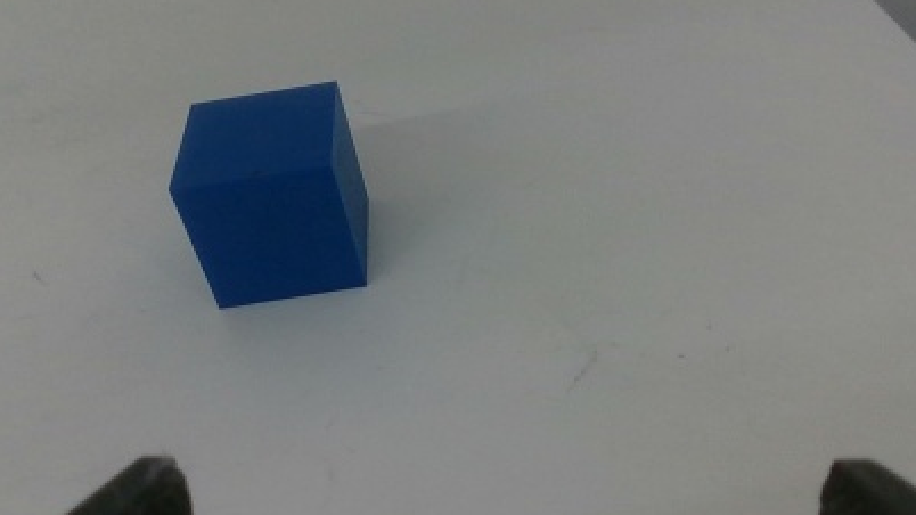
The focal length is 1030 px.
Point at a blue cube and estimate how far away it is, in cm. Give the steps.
Position in the image: (270, 197)
Opposite edges: (253, 96), (285, 296)
Span in pixels = √((285 − 253)² + (296 − 96)²) = 203 px
Real span ≈ 6.7 cm
Depth = focal length × real span / span in pixels = 1030 × 6.7 / 203 = 34.0 cm
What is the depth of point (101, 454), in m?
0.304
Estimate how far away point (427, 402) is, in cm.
30.0
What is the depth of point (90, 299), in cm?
36.2
